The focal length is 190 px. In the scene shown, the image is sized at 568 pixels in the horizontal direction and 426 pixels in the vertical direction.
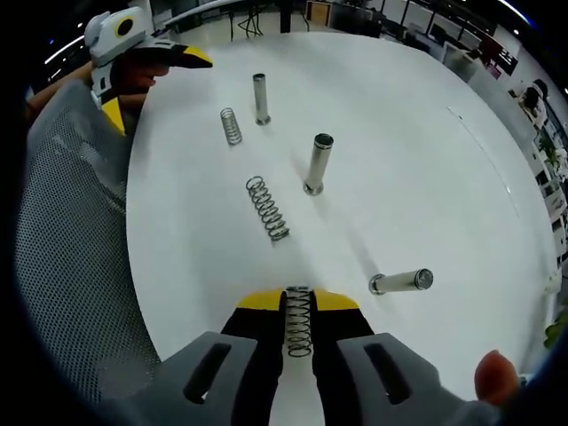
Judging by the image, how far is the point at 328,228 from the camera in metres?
0.144

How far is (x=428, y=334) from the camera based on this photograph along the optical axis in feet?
0.343

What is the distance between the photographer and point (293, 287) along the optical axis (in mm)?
124

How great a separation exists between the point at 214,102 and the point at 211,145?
3.47 inches

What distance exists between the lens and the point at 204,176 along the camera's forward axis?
0.162m

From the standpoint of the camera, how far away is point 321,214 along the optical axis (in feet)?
0.488

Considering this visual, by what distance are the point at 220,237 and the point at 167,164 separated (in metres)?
0.110

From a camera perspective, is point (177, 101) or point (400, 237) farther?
point (177, 101)

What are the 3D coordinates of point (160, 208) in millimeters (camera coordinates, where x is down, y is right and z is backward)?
(-1, -125, -148)

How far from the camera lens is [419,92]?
0.866ft

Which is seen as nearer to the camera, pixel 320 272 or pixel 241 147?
pixel 320 272

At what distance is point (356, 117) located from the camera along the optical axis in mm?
202

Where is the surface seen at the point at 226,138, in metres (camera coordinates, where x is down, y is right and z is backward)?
(-0.074, -0.069, -0.181)

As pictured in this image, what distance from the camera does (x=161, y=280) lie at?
4.77 inches

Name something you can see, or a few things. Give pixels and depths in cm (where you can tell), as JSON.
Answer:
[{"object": "white tabletop", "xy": [200, 240], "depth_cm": 13.7}, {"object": "small coiled wire spring", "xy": [299, 322]}, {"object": "loose wire spring", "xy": [267, 209]}]

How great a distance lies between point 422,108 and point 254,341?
14.68 inches

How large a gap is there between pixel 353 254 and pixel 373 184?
0.069 m

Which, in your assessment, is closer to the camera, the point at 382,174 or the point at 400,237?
the point at 400,237
